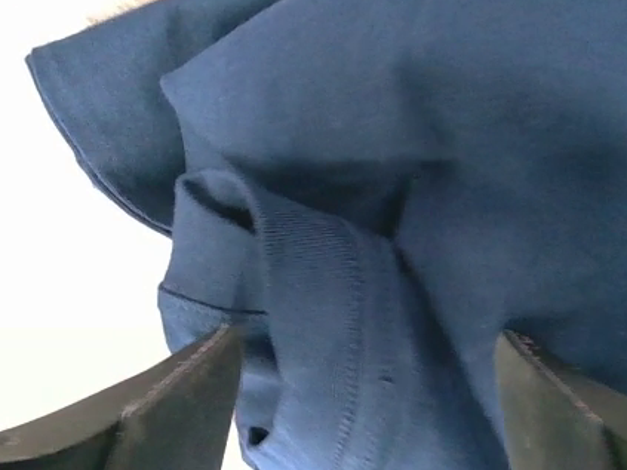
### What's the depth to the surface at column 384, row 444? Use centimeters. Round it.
About 14 cm from the camera.

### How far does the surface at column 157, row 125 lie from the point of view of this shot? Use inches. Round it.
7 in or so.

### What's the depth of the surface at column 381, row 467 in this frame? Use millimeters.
146 mm, roughly.

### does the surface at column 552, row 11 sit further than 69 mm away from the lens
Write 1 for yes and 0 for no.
1

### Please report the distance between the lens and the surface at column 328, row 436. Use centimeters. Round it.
14 cm.

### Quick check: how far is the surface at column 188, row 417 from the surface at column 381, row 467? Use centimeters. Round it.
They're about 6 cm apart.

